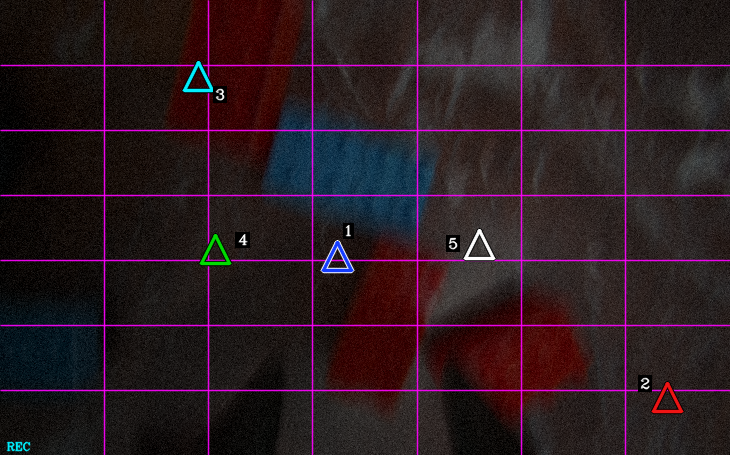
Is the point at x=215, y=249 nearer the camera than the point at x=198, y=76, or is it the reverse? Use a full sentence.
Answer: In this photo, of the point at x=215, y=249 and the point at x=198, y=76, the one closer to the camera is the point at x=198, y=76.
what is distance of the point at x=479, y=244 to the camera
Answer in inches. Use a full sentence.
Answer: The point at x=479, y=244 is at a depth of 5.0 inches.
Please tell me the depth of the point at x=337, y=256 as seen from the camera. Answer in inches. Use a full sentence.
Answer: The point at x=337, y=256 lies at roughly 4.8 inches from the camera.
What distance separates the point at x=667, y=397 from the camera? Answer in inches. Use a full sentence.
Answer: The z-distance from the camera to the point at x=667, y=397 is 5.5 inches.
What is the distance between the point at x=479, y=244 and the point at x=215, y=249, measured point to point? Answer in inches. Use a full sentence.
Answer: The distance separating the point at x=479, y=244 and the point at x=215, y=249 is roughly 5.0 inches.
